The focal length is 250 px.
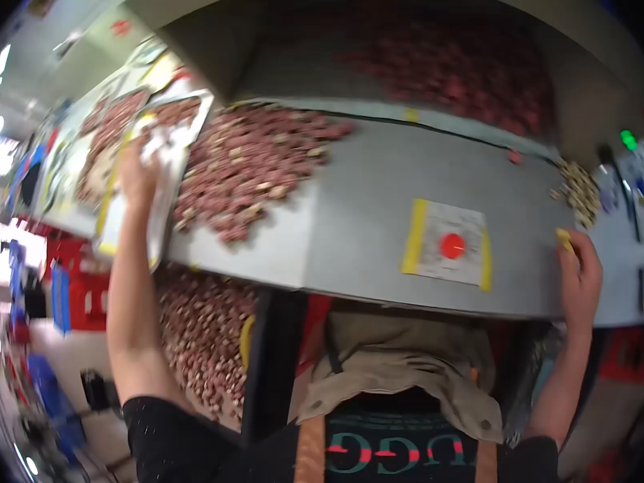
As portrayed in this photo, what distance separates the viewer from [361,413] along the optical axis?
20.6cm

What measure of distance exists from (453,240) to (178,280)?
0.58 m

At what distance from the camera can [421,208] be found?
0.908ft

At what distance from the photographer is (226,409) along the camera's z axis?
467 mm

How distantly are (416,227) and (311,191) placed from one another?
0.14 meters

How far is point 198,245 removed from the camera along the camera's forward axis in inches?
13.00

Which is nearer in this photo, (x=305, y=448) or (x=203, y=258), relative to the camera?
(x=305, y=448)

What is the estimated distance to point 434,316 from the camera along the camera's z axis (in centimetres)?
33.8

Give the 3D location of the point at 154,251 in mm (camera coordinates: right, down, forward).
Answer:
(-263, 14, 324)

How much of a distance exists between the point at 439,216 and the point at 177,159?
415mm

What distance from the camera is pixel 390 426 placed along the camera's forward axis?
0.615ft

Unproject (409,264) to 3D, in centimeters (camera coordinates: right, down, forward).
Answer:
(10.1, 2.6, 27.2)

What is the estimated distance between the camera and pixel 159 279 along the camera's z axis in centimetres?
52.7

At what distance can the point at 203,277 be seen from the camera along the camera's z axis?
1.712ft

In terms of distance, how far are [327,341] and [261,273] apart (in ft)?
0.66

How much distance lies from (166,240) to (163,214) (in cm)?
4.4

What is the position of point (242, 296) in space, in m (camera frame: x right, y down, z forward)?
(-0.160, 0.112, 0.475)

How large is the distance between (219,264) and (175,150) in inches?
9.28

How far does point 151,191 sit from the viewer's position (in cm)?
30.0
